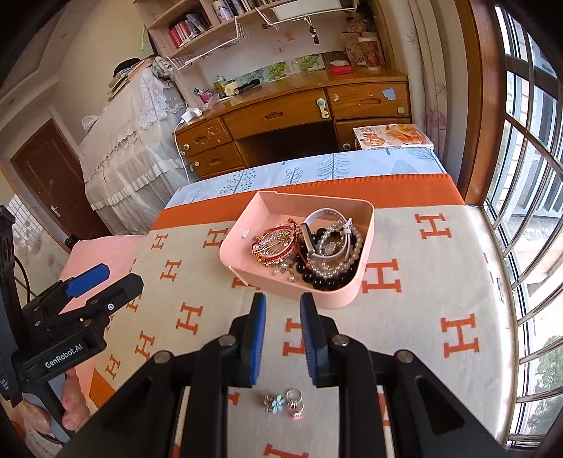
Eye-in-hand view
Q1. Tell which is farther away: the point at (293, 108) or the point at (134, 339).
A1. Looking at the point at (293, 108) and the point at (134, 339), the one further back is the point at (293, 108).

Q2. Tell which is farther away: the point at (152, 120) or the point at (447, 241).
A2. Looking at the point at (152, 120) and the point at (447, 241), the one further back is the point at (152, 120).

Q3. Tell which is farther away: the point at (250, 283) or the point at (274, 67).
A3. Looking at the point at (250, 283) and the point at (274, 67), the one further back is the point at (274, 67).

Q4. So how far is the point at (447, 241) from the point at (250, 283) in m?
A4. The distance from the point at (447, 241) to the point at (250, 283) is 0.266 meters.

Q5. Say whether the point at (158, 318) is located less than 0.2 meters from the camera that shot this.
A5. No

